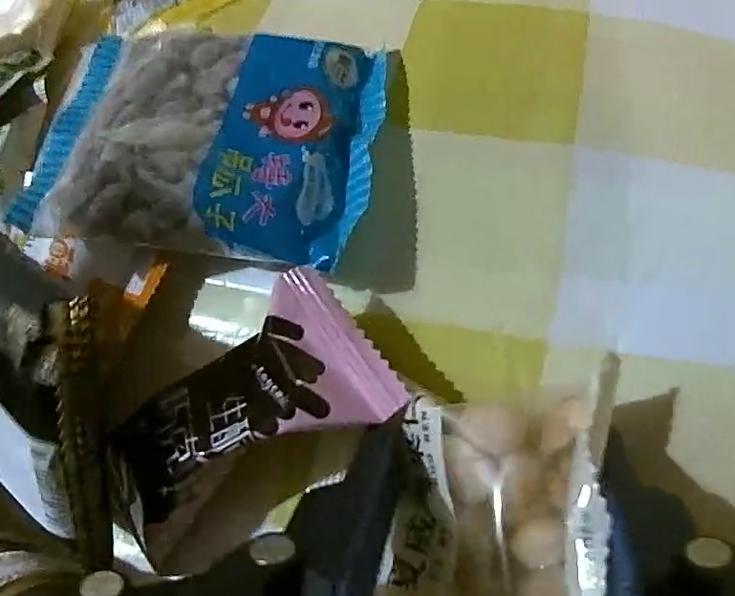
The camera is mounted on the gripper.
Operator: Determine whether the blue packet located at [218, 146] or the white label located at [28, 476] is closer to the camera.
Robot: The white label.
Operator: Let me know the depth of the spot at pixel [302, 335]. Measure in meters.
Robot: 0.126 m.
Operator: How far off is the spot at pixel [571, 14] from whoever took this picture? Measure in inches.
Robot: 6.5 in.
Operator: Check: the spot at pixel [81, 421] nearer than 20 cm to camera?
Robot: Yes.
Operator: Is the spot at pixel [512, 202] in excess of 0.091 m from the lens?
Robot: Yes.
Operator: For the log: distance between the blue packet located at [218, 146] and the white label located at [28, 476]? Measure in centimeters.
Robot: 9.0 cm.
